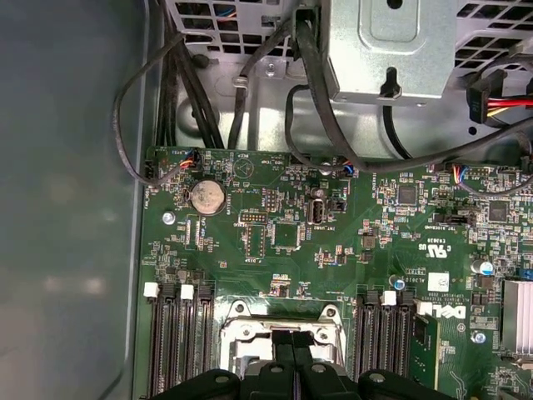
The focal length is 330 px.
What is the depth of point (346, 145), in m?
0.157
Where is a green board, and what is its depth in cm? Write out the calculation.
Position in the image: (260, 253)
Edge pixels: (140, 273), (503, 278)
Apparent size = √((503 − 140)² + (278 − 273)²) = 363 px
Physical size ≈ 22.6 cm
Distance from the camera = focal length × physical size ÷ apparent size = 330 × 22.6 ÷ 363 = 20.5 cm
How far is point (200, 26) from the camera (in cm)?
18.0
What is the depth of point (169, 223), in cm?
20.1
